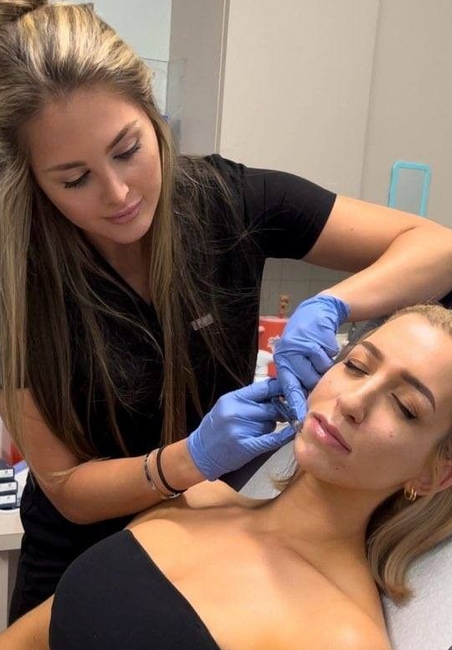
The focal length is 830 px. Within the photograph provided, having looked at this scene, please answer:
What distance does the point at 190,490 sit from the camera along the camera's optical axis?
57.2 inches

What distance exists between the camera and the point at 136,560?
1.22 meters

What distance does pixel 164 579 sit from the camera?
1.19 metres

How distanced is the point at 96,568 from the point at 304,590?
0.30 metres

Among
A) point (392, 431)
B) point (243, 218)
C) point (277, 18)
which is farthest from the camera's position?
point (277, 18)

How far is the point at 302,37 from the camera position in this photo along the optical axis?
2.59m

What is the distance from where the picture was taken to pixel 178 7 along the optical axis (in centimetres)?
271

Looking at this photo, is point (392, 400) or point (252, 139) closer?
point (392, 400)

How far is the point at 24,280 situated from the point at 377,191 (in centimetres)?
177

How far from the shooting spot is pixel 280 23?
8.37 feet

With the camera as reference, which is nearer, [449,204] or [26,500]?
[26,500]

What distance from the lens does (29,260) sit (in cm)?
136

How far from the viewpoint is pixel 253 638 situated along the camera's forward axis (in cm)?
112

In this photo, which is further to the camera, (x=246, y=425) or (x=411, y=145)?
(x=411, y=145)

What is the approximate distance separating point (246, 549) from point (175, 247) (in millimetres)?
505

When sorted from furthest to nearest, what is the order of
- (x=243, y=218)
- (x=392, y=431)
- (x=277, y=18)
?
(x=277, y=18) > (x=243, y=218) > (x=392, y=431)

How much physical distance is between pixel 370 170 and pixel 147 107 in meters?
1.63

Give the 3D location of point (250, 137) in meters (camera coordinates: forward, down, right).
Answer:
(2.59, -0.58, 0.08)

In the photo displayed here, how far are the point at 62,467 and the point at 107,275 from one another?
33 centimetres

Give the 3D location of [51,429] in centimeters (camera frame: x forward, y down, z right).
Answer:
(137, 17, -29)

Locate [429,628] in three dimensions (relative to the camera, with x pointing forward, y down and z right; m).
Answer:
(1.14, 0.41, 0.28)

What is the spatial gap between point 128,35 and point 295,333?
69.7 inches

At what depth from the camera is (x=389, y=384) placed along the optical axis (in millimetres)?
1198
